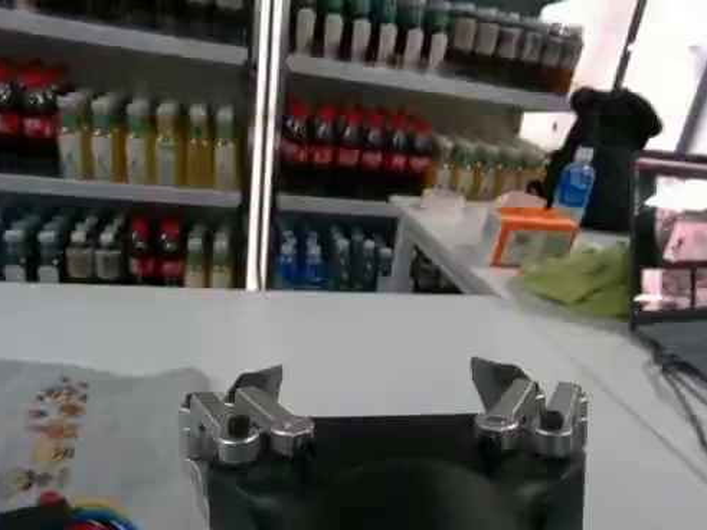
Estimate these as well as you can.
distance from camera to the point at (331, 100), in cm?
152.2 cm.

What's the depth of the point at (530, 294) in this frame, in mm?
718 mm.

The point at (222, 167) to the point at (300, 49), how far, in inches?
14.2 in.

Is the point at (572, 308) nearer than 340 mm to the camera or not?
No.

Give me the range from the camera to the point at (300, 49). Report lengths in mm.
1219 mm.

